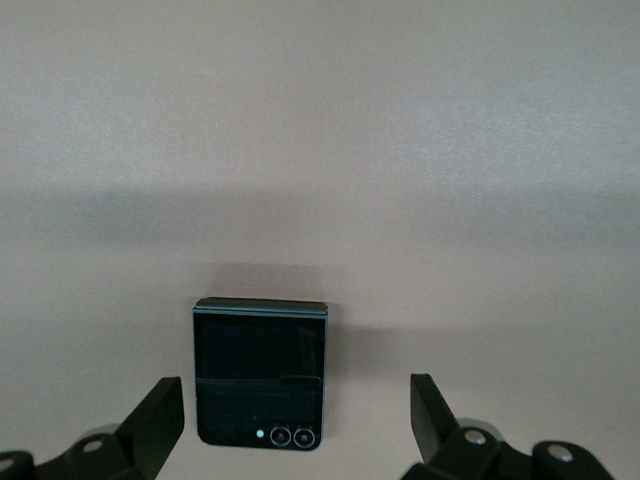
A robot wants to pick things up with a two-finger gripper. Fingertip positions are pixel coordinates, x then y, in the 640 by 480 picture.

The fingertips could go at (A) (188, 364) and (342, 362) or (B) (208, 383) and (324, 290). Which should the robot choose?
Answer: A

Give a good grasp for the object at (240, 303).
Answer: [[185, 366], [344, 374]]

